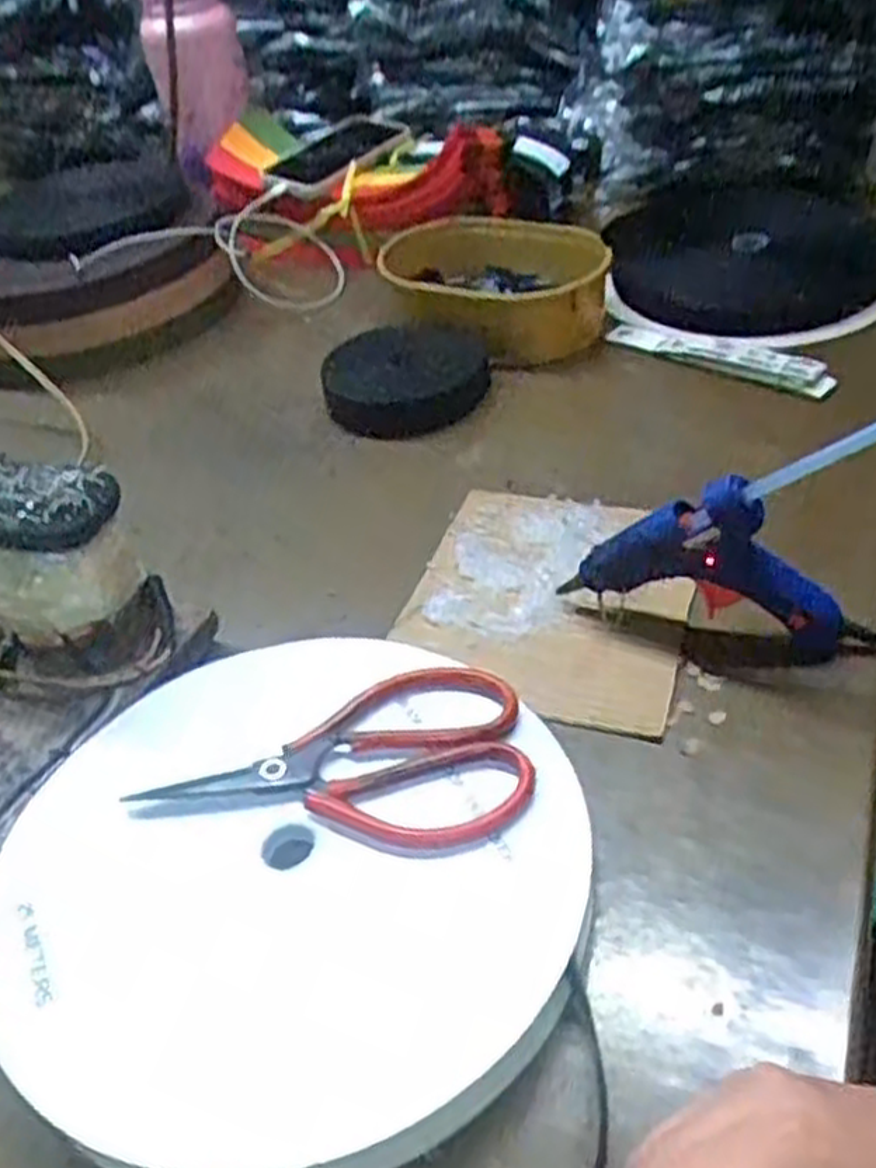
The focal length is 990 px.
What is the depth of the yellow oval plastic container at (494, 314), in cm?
79.0
